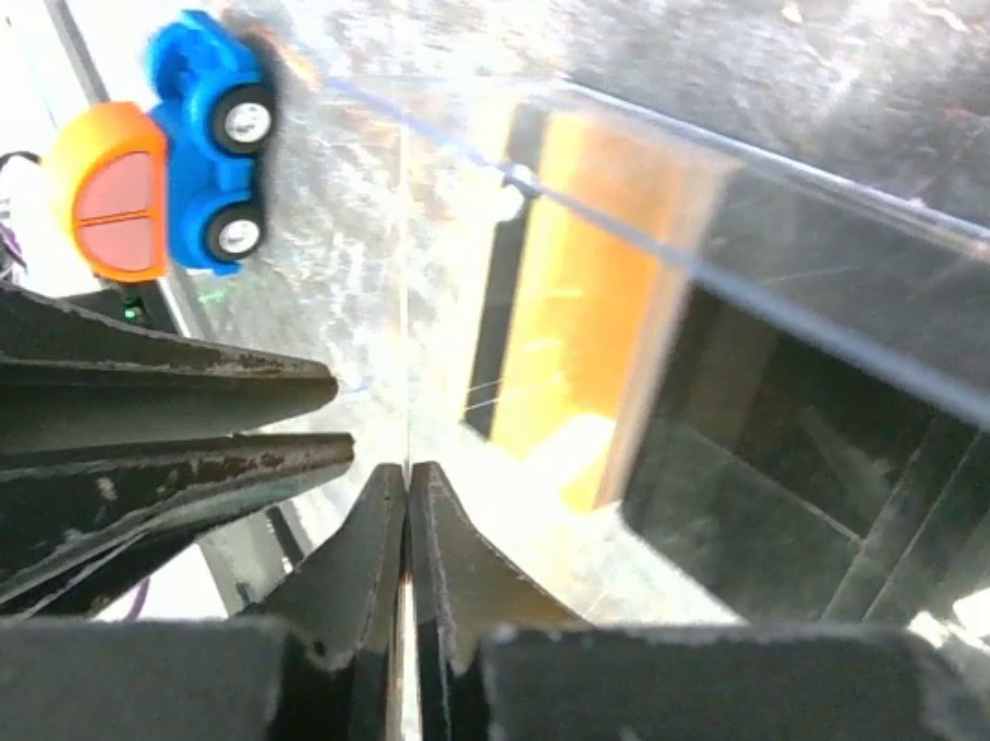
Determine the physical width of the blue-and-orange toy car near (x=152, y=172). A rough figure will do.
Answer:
roughly 10 centimetres
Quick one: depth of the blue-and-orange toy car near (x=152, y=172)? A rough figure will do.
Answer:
roughly 30 centimetres
